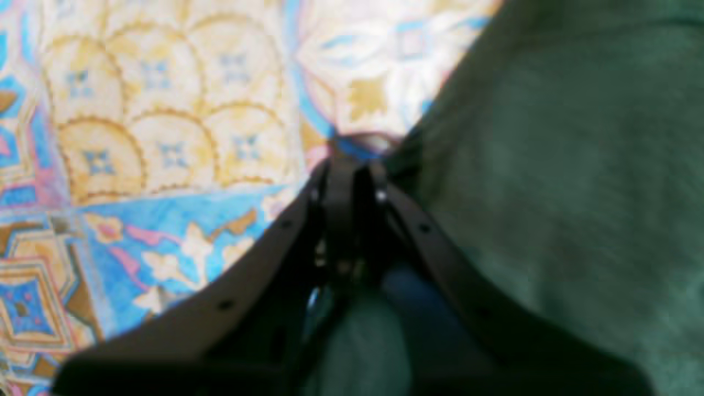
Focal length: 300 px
I need to know which of point (191, 110) and point (462, 287) is farther from the camera.
Point (191, 110).

does the camera sit more than 2in from point (7, 273)
Answer yes or no.
Yes.

Distance between point (572, 35) and point (110, 251) please
7in.

Depth to point (110, 251), please.
5in.

what's the real distance point (462, 287) to point (191, 110)
4in.

